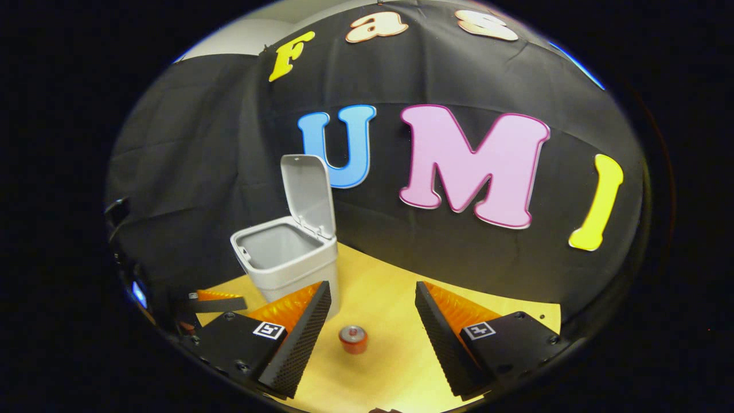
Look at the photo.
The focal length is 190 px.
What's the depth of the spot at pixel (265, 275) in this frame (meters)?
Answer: 0.264 metres.
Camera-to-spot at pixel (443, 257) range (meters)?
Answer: 0.522 metres.
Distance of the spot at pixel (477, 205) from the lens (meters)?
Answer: 0.400 metres.
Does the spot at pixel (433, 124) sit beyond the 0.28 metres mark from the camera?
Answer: Yes.
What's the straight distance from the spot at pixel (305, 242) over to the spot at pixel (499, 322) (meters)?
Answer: 0.453 metres.
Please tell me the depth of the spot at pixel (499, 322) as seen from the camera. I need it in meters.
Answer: 0.061 metres.
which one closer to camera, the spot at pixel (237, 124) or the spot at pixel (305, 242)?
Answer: The spot at pixel (305, 242).
